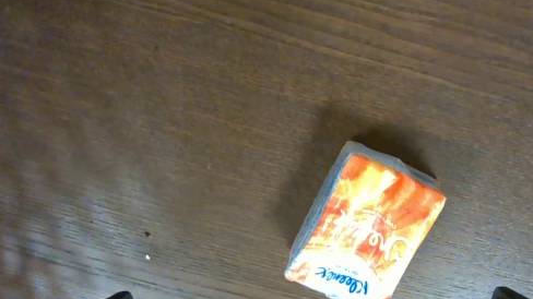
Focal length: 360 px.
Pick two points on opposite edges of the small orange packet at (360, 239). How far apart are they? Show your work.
Actual span ≈ 7.9 cm
Edge pixels: (331, 298), (400, 161)
Span in pixels = sqrt((400 - 331)^2 + (298 - 161)^2) = 153 px
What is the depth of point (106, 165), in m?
0.20
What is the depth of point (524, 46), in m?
0.16
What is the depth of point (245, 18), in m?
0.17
